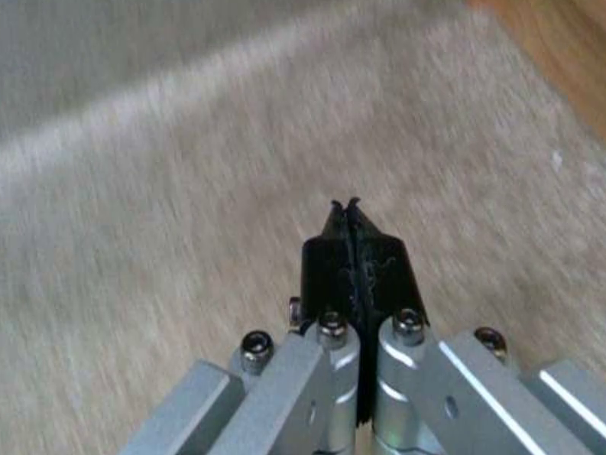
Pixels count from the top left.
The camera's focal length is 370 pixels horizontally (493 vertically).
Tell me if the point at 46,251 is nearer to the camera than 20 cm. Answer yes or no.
No
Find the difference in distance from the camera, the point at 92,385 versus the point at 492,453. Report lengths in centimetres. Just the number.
16.3
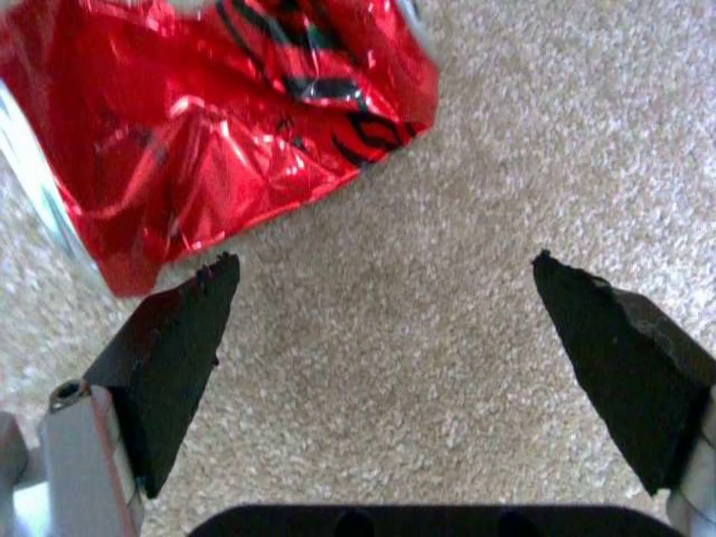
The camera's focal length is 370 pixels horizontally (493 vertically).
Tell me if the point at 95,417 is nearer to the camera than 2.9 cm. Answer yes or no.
No
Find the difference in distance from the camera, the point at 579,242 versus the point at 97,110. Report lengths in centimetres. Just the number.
6.2
